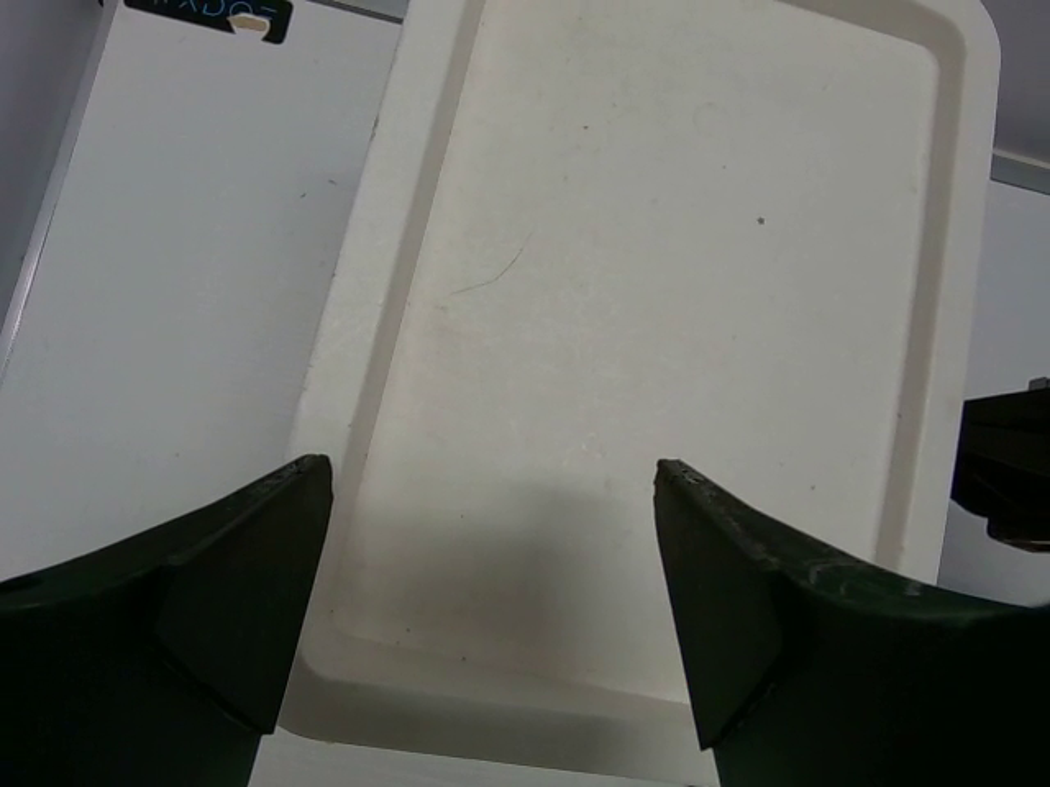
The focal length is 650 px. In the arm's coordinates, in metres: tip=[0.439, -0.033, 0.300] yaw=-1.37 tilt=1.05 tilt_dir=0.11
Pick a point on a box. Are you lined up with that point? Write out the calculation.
Box: pixel (657, 327)
Going straight down, the gripper lands at: (473, 478)
Gap right in the picture ≈ 0.059 m
Gap up in the picture ≈ 0.048 m
Picture right, in the arm's axes = (cos(yaw), sin(yaw)) = (cos(-1.37), sin(-1.37)) = (0.199, -0.980)
Picture up, in the arm's axes = (-sin(yaw), cos(yaw)) = (0.980, 0.199)
Move = gap right × picture right + gap up × picture up = 0.059 × (0.199, -0.980) + 0.048 × (0.980, 0.199) = (0.059, -0.048) m
Goal = tip + move = (0.439, -0.033) + (0.059, -0.048) = (0.498, -0.081) m
Length of the move = √(0.059² + (-0.048)²) = 0.076 m
Lined up (within 0.02 m)? 0.076 ≥ 0.02, so no
